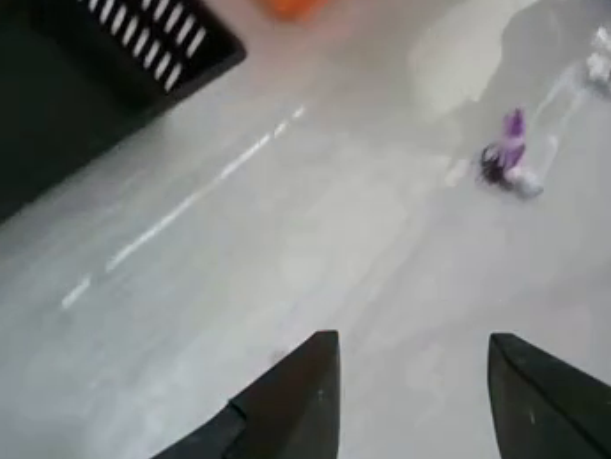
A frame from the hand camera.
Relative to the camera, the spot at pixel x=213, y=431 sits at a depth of 68 millimeters.
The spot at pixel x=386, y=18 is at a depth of 401 millimeters.
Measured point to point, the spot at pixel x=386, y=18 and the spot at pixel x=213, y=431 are 380 millimeters apart.
